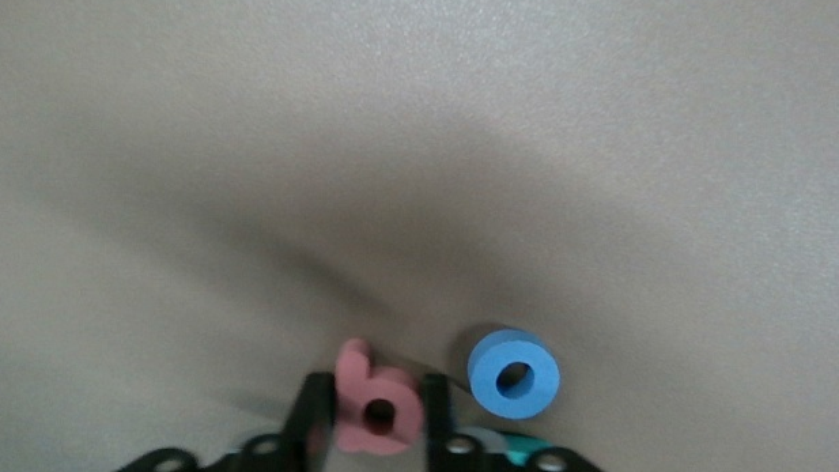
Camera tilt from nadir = 15 degrees
